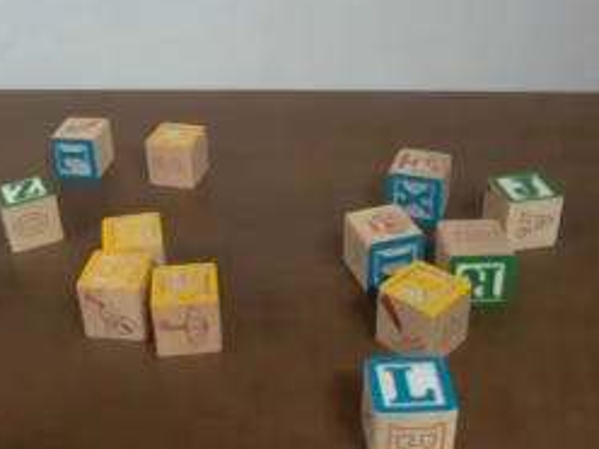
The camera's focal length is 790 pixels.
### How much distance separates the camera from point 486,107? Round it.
59cm

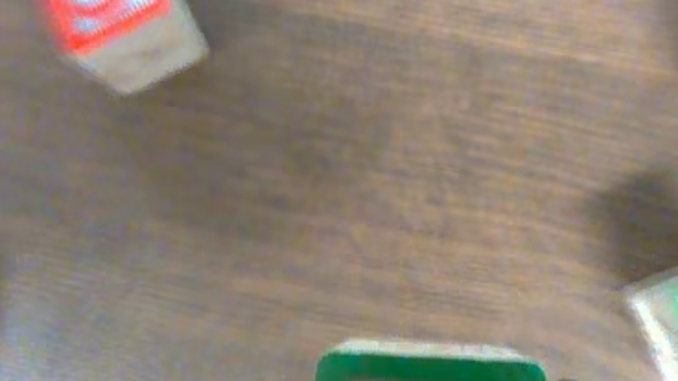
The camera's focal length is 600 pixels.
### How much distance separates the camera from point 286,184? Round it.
19cm

